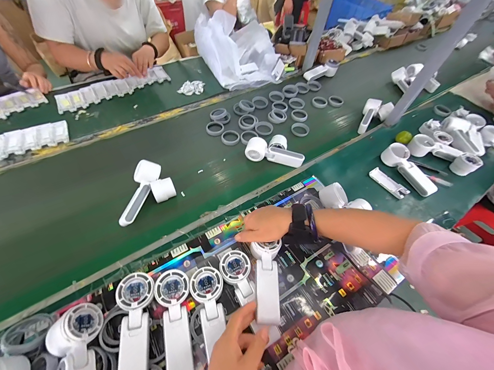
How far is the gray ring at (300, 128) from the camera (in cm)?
73.2
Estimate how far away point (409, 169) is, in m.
0.587
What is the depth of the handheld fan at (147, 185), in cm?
51.6
